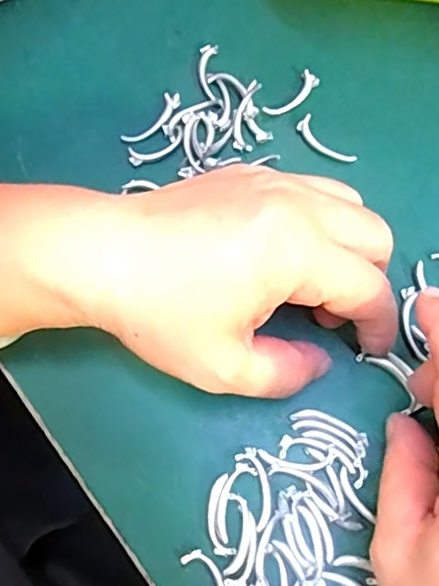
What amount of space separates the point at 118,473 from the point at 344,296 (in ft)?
0.372

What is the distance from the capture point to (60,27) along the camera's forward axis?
0.963 feet

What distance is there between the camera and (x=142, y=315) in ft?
0.643

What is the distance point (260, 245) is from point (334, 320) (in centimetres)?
6.8

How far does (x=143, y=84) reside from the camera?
0.932 ft

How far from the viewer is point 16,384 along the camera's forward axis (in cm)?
24.6

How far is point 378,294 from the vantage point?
0.204 m

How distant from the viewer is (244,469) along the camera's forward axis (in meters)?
0.232

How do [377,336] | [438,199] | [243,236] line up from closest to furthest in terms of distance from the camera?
[243,236]
[377,336]
[438,199]

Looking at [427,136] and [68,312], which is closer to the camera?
[68,312]

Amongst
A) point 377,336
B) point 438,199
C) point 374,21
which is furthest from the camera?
point 374,21

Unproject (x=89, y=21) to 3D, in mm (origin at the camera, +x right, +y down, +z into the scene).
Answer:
(-63, -132, 295)

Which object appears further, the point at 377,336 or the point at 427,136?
the point at 427,136

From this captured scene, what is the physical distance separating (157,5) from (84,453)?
219 millimetres

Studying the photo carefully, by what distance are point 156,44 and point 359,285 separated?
16.8 centimetres

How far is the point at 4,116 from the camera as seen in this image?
28.3 cm

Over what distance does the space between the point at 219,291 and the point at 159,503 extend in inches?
3.70

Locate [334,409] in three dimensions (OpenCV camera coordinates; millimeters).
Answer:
(47, 47, 241)

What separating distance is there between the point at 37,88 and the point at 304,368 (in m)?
0.182

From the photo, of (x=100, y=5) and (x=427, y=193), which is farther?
(x=100, y=5)

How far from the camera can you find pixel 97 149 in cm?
27.8

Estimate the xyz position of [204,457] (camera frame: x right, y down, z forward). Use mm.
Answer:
(-6, 65, 236)

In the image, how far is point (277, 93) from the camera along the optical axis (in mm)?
283
